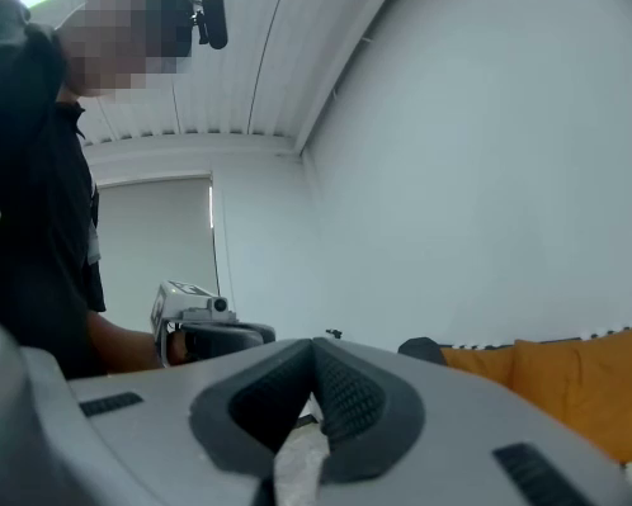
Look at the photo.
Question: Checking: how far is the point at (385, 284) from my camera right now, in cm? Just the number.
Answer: 127.6

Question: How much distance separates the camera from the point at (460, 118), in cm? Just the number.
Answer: 66.5

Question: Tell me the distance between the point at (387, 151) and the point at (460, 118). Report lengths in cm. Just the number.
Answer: 50.2

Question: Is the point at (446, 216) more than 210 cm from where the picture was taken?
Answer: No

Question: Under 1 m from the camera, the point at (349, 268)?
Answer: No

